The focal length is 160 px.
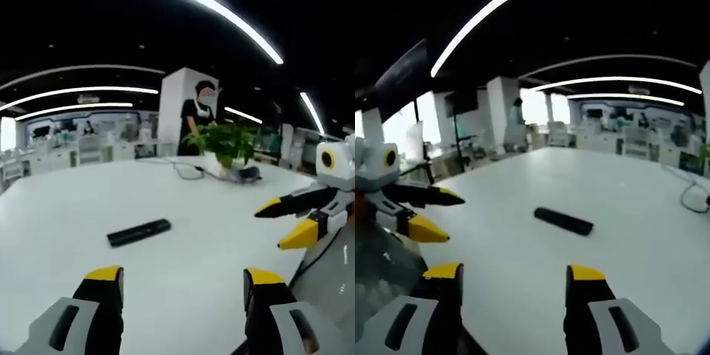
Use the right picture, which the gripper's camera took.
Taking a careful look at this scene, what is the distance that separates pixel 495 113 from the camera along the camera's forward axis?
11.225 ft

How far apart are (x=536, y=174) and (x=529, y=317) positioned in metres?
0.579

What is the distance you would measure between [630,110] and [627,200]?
13.085ft

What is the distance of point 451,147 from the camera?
2.184 meters

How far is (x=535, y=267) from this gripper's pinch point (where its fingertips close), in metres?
0.148

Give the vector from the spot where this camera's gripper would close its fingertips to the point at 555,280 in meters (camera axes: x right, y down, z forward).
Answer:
(0.047, 0.100, 0.088)

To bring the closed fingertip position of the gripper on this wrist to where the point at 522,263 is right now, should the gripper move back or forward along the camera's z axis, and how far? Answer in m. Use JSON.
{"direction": "forward", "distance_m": 0.127}

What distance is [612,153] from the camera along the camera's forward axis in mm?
2214

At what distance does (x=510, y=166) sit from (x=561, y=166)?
0.904 feet

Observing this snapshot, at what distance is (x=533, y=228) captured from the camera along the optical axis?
13.51 inches

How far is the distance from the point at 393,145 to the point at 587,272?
268 mm

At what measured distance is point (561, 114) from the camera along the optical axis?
14.323 ft

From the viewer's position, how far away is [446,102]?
1.687 metres

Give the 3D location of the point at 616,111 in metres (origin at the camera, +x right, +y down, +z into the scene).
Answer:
(2.243, -1.749, 3.436)

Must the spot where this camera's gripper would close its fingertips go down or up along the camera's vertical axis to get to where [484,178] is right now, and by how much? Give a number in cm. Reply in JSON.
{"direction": "up", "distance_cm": 6.0}

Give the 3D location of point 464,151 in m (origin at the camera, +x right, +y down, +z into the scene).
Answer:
(-1.013, -0.413, 2.196)

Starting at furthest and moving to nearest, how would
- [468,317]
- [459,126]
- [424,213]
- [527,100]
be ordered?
[527,100] > [459,126] > [424,213] > [468,317]

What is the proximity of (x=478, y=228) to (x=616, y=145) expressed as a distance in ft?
7.944

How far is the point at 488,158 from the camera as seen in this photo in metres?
2.504

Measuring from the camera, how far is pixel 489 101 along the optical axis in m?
3.444

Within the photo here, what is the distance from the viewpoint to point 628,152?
2065 mm

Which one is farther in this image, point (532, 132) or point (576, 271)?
point (532, 132)

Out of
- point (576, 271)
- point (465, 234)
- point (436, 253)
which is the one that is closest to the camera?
point (576, 271)

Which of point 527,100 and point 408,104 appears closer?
point 408,104

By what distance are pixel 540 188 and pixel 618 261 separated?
1.193ft

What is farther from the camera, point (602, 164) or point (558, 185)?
point (602, 164)

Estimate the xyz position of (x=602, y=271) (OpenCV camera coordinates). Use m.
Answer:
(0.127, 0.158, 0.217)
